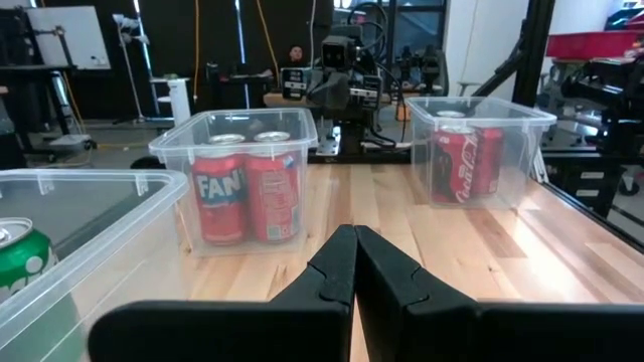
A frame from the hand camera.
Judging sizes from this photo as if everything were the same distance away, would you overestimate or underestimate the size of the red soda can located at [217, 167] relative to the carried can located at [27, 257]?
underestimate
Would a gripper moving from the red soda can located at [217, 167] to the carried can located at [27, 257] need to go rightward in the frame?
no
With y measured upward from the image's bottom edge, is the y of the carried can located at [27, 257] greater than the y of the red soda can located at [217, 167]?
no
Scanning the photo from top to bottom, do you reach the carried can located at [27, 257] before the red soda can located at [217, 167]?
no
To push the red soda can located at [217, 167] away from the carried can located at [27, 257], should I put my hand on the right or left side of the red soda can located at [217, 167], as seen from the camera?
left
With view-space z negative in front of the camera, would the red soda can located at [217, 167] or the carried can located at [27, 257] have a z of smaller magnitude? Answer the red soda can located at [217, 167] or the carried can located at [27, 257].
the carried can
